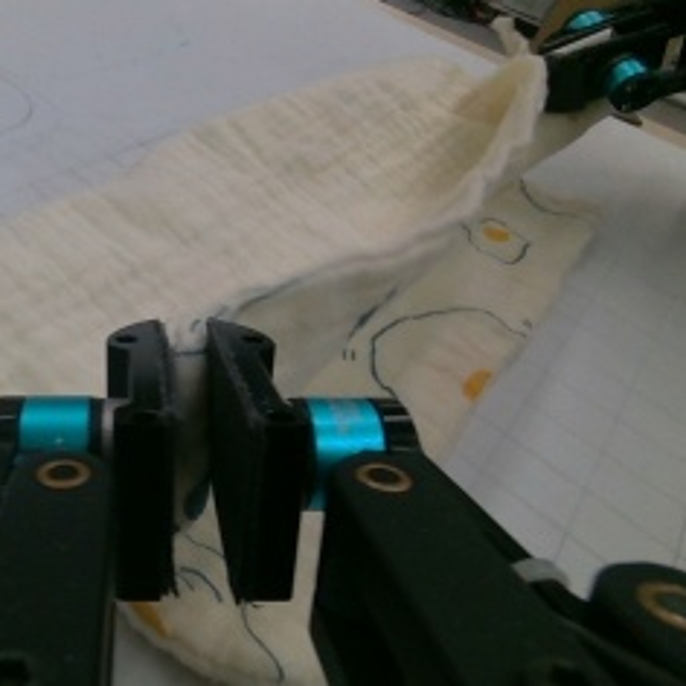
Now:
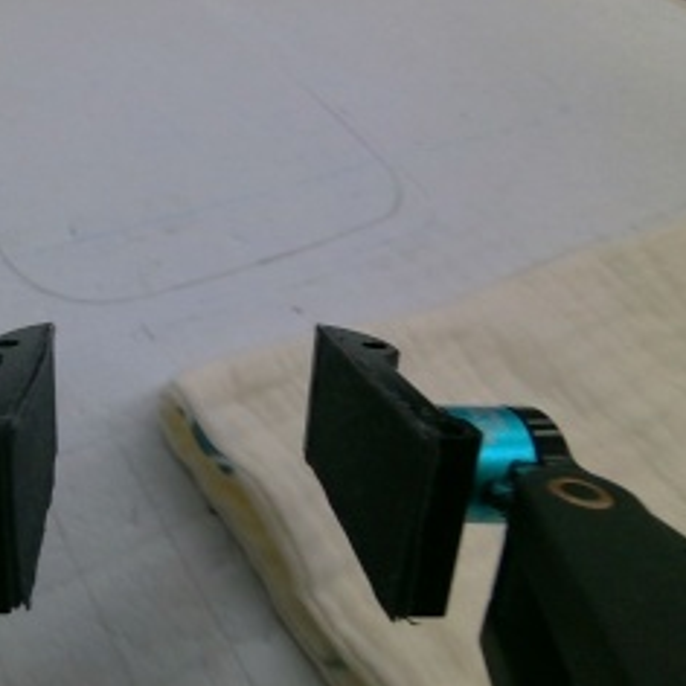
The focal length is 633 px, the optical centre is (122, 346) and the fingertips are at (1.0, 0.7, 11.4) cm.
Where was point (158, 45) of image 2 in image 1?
out of view
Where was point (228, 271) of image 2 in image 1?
out of view
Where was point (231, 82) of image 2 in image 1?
out of view
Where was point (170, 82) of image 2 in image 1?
out of view
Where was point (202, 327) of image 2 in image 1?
out of view
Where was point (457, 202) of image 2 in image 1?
[83, 111]
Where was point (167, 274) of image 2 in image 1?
out of view
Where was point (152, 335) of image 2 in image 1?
out of view
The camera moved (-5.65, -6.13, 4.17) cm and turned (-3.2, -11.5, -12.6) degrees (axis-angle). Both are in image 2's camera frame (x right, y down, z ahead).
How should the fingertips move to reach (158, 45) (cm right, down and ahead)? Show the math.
Same point in image 1: out of view, so can't triangulate
Estimated depth ≈ 24.8 cm
Right of the camera = (x − centre x) × depth ÷ focal length = (158 − 122) × 24.8 ÷ 633 = 1.4 cm
Down from the camera = (y − centre y) × depth ÷ focal length = (45 − 346) × 24.8 ÷ 633 = -11.8 cm
From the fingertips = (right, down, depth) − fingertips = (1.4, -11.8, 24.8) − (1.0, 0.7, 11.4) = (0.4, -12.5, 13.4) cm
Between the fingers? no
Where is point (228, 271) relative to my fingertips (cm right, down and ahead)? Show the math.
Same point in image 1: out of view, so can't triangulate
Estimated depth ≈ 17.8 cm
Right of the camera = (x − centre x) × depth ÷ focal length = (228 − 122) × 17.8 ÷ 633 = 3.0 cm
Down from the camera = (y − centre y) × depth ÷ focal length = (271 − 346) × 17.8 ÷ 633 = -2.1 cm
From the fingertips = (right, down, depth) − fingertips = (3.0, -2.1, 17.8) − (1.0, 0.7, 11.4) = (2.0, -2.8, 6.4) cm
Between the fingers? no
